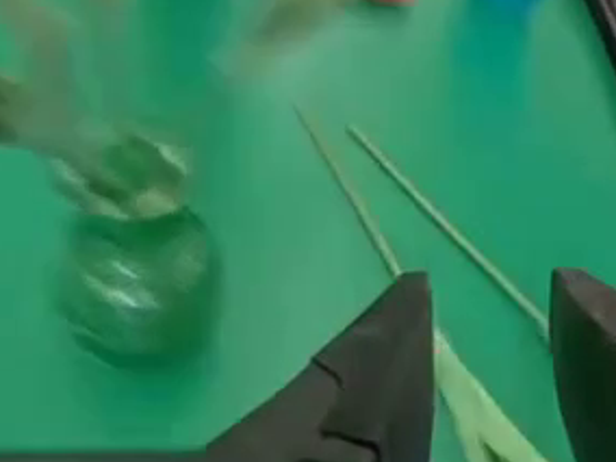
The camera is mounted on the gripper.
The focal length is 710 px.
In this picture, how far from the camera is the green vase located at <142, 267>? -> about 29.5 centimeters
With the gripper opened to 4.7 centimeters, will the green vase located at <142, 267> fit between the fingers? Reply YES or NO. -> NO
